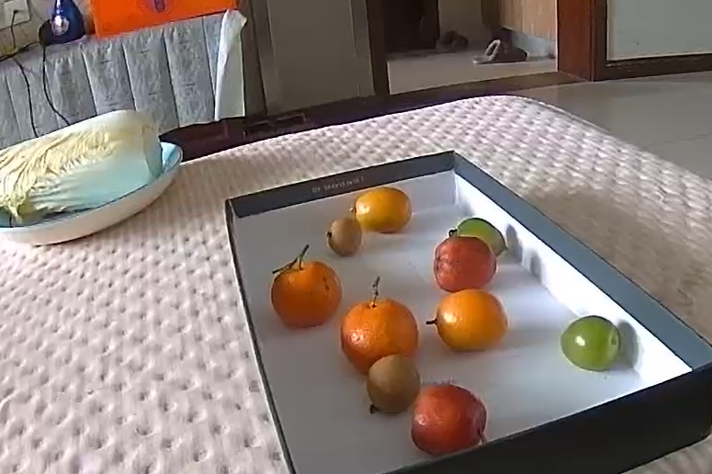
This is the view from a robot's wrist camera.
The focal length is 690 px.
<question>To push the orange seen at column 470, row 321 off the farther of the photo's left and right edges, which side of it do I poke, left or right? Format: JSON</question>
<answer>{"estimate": "right"}</answer>
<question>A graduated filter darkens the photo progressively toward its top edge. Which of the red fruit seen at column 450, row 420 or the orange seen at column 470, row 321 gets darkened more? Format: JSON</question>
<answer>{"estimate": "the orange"}</answer>
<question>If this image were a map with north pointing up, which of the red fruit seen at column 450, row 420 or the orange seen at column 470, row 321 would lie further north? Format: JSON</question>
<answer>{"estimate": "the orange"}</answer>
